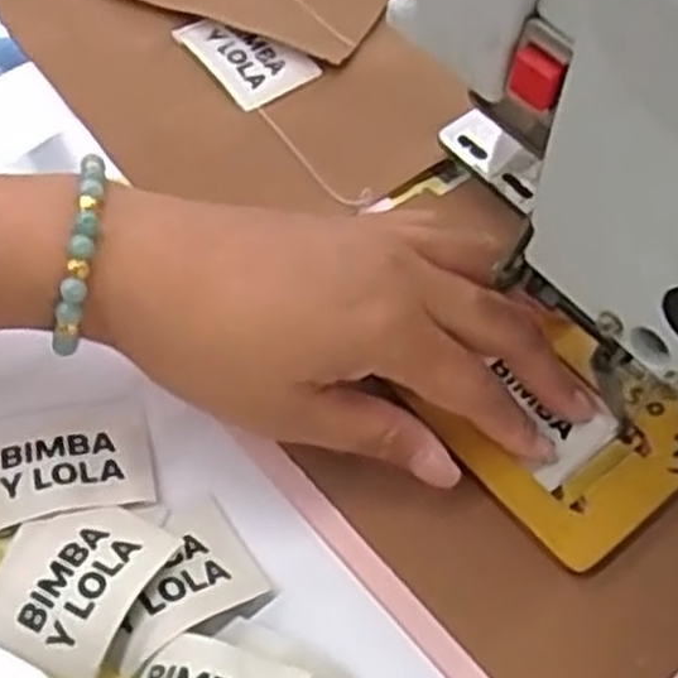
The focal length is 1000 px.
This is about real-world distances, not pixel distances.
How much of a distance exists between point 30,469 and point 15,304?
6.1 centimetres

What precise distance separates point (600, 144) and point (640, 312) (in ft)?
0.16

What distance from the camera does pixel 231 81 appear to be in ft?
1.42

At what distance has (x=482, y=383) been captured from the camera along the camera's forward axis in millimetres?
317

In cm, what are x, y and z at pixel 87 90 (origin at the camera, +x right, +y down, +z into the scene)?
(-10.7, -10.5, 42.6)

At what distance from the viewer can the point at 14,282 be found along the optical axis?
28.8 cm

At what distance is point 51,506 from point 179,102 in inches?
7.41

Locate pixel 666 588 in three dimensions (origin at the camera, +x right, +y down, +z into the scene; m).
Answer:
(0.108, 0.083, 0.328)

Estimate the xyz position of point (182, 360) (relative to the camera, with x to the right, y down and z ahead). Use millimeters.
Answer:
(-47, 7, 298)

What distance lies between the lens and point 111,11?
453 mm

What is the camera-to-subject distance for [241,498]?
33.1 cm

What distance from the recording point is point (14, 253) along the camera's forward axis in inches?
11.16

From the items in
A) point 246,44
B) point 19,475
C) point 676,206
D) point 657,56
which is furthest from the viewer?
point 246,44

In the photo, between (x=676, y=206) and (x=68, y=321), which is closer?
(x=676, y=206)

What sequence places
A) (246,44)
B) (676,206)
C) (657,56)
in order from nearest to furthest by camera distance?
(657,56), (676,206), (246,44)

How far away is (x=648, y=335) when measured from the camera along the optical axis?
0.906 feet

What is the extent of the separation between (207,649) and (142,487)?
61 millimetres

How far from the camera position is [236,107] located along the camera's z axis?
42.7 cm

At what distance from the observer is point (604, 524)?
0.33 m

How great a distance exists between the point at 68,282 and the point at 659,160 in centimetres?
16.1

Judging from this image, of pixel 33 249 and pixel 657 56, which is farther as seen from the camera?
pixel 33 249

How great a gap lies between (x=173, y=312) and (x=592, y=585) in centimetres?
16.3
